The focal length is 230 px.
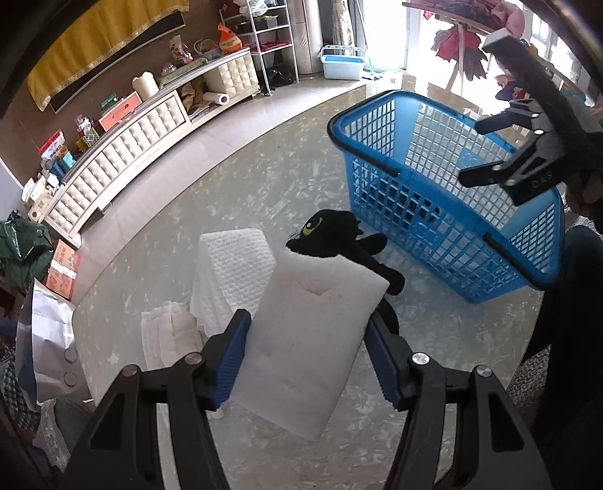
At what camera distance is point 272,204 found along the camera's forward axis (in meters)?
0.344

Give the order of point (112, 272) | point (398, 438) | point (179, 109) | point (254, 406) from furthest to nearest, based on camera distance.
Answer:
point (179, 109)
point (112, 272)
point (398, 438)
point (254, 406)

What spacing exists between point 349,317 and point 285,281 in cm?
3.9

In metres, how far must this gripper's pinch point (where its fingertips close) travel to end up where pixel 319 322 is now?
0.019

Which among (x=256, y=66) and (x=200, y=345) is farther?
(x=256, y=66)

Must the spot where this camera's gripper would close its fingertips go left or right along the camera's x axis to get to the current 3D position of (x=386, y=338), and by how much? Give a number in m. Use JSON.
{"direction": "right", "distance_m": 0.038}

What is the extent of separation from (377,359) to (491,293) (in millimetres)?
193

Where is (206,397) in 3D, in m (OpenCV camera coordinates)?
(-0.033, 0.048, 0.062)

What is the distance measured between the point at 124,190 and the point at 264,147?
129.5 cm

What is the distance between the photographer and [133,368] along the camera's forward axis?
0.063m

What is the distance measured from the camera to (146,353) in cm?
24.1

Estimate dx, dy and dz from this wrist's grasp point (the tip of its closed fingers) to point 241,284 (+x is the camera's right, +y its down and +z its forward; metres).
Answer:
(-0.067, -0.001, 0.110)

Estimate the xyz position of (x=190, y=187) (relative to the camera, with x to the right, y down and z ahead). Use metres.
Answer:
(-0.215, -0.123, 0.388)

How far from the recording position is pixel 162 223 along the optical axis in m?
0.356

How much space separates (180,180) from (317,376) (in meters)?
1.246

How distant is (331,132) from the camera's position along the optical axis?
0.644 feet

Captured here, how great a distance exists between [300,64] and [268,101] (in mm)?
500

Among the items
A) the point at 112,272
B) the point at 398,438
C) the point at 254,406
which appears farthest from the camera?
the point at 112,272

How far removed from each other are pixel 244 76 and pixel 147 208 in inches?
42.97

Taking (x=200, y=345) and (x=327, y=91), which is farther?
(x=327, y=91)

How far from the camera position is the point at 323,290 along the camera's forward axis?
120mm

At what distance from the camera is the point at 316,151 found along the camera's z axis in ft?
1.284

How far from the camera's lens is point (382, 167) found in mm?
173

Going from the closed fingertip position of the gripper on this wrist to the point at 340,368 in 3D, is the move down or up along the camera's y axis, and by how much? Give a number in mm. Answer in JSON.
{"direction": "down", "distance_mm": 23}

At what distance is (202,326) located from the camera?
0.257 meters

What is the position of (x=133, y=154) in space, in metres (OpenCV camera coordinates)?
(-1.020, -0.588, 1.016)
